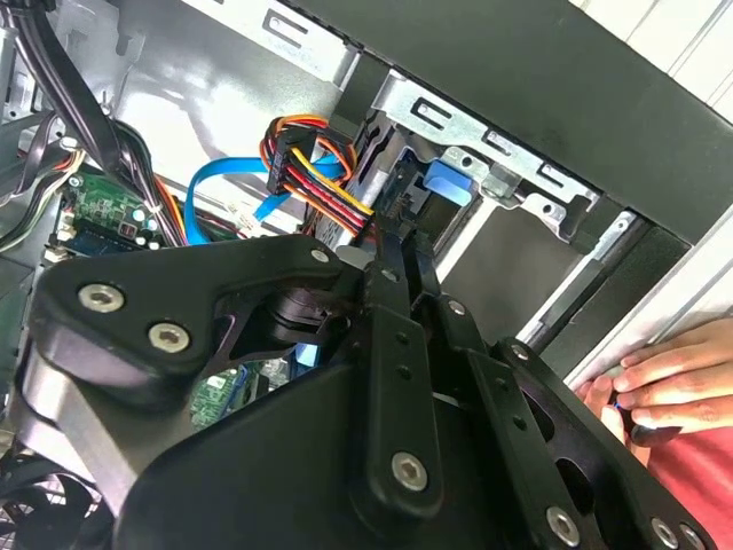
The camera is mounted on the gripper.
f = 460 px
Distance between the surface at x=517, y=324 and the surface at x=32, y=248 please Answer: 0.330 m
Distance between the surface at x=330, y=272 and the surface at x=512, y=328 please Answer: 0.119 m
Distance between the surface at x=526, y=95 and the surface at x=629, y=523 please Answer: 0.107 m
